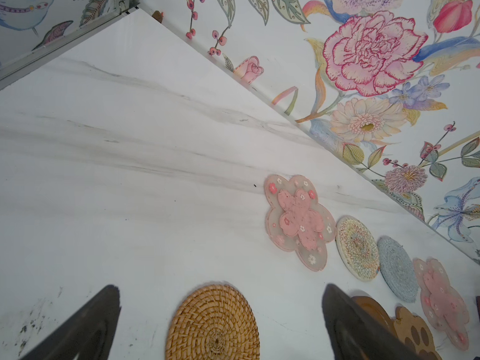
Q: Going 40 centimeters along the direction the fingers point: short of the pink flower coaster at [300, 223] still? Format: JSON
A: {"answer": false}
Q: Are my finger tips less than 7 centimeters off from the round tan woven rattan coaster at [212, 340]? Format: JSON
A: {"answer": false}
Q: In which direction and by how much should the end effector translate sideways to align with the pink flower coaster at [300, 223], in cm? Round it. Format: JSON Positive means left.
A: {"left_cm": -13}
